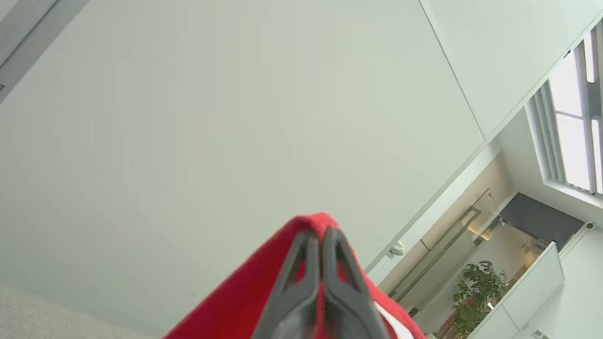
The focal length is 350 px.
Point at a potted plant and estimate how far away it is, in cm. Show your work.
Pixel: (481, 279)
Edge pixels: (452, 319), (494, 268)
Apparent span = sqrt((494 - 452)^2 + (319 - 268)^2) = 66 px
Actual span: about 74.6 cm
Depth = focal length * actual span / apparent span = 350 * 74.6 / 66 = 395.6 cm
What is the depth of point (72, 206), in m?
0.651
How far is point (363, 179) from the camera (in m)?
0.922
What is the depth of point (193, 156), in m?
0.709
